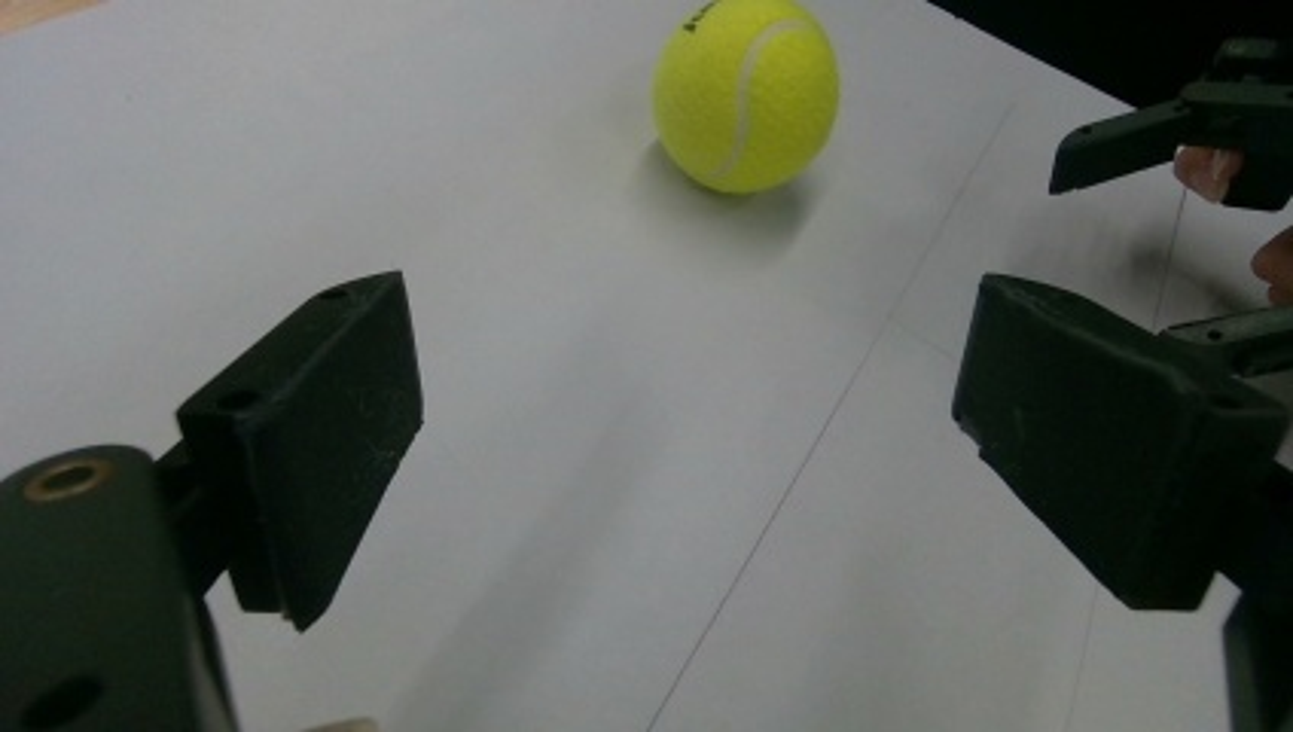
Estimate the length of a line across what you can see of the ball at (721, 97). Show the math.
Actual size ≈ 6.3 cm
Edge pixels: (654, 97), (840, 97)
Size in the image = 840 - 654 = 186 px
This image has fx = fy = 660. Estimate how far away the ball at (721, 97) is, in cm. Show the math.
Distance = focal length × actual size / size in the image = 660 × 6.3 / 186 = 22.4 cm
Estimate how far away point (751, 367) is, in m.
0.214
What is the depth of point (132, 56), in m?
0.233
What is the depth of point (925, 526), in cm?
19.6
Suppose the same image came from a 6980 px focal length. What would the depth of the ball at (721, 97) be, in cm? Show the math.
Distance = focal length × actual size / size in the image = 6980 × 6.3 / 186 = 236.4 cm
